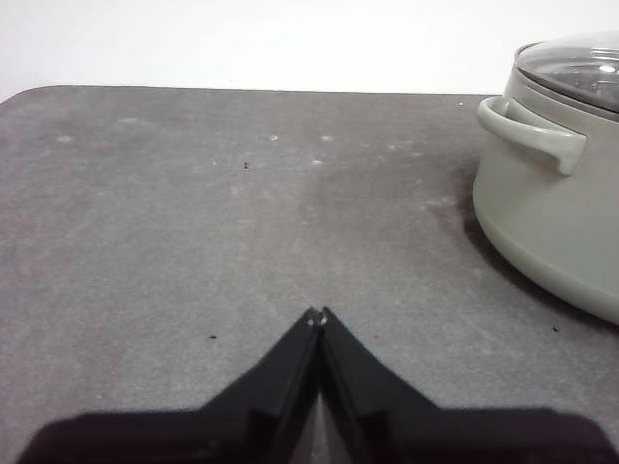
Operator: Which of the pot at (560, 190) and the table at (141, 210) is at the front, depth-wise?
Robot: the pot
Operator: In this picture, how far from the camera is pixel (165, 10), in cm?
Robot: 66 centimeters
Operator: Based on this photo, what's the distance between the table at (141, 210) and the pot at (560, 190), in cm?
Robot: 33 centimeters
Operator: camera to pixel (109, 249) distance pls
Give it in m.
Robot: 0.35 meters
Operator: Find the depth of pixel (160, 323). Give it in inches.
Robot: 11 inches
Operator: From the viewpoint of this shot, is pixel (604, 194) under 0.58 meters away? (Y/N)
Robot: Y
